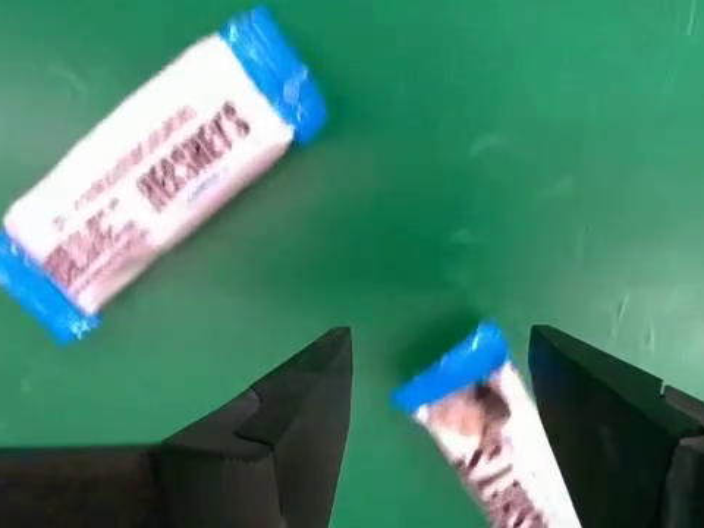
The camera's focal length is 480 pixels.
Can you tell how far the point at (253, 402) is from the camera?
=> approx. 7.1cm
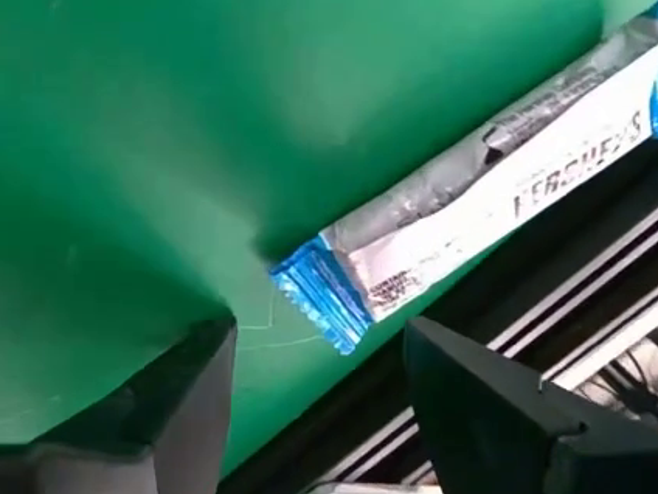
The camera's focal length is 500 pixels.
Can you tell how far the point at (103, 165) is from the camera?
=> approx. 6.8cm
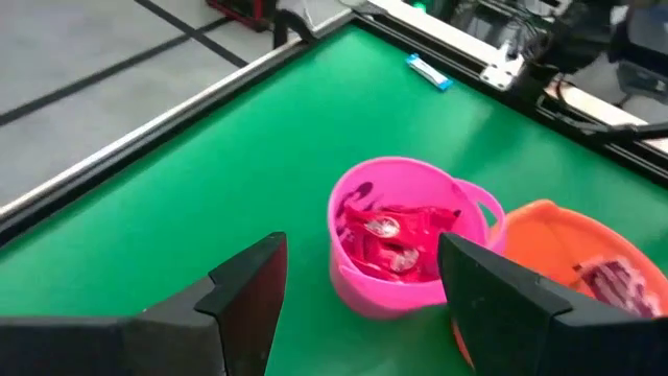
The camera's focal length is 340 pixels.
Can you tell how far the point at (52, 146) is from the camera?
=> approx. 141.4cm
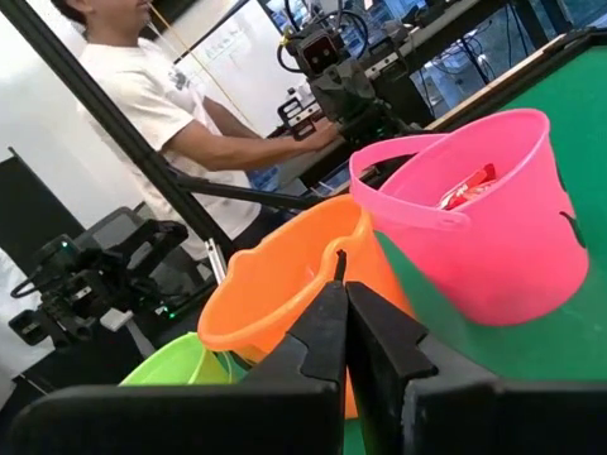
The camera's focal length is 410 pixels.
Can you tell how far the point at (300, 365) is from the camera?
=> approx. 6.3cm
